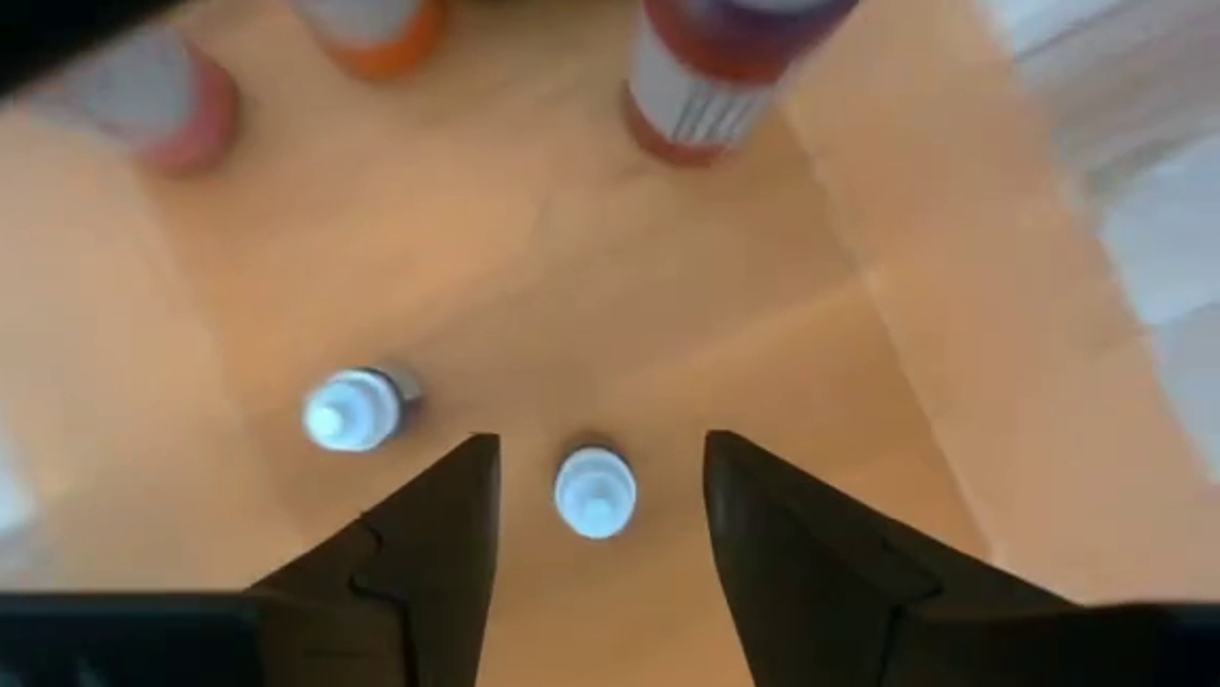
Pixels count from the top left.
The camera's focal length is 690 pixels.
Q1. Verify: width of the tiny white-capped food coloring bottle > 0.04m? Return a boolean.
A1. False

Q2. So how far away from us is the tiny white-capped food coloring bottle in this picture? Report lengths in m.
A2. 0.14m

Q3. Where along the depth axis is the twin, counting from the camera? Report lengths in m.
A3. 0.14m

